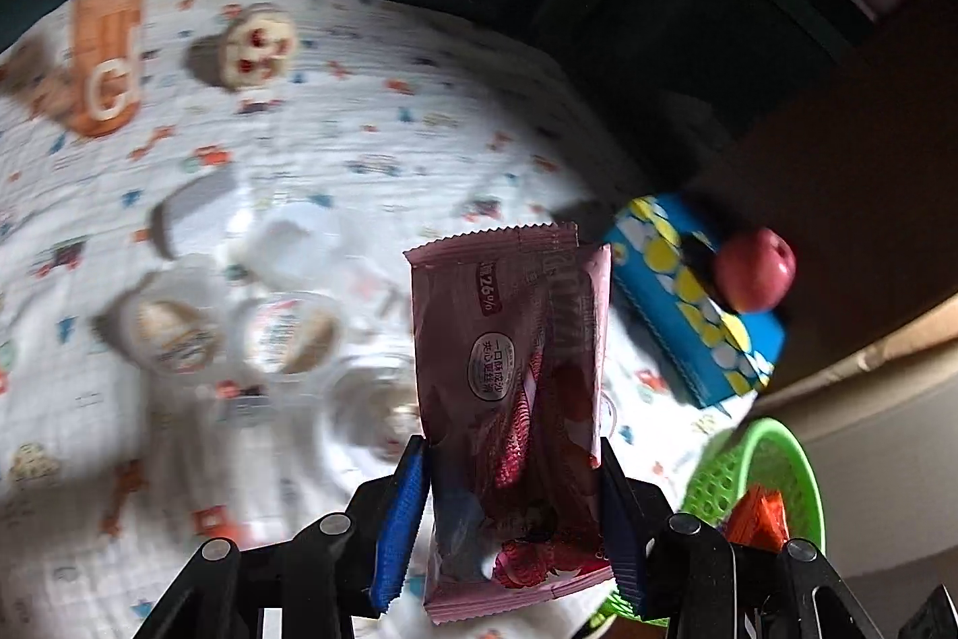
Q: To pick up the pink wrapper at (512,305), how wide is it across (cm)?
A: approximately 4.9 centimeters
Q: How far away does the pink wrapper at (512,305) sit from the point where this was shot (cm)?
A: approximately 11.1 centimeters
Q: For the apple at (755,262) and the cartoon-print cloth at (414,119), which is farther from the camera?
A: the cartoon-print cloth
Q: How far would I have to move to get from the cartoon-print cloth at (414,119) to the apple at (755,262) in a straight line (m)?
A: approximately 0.373 meters
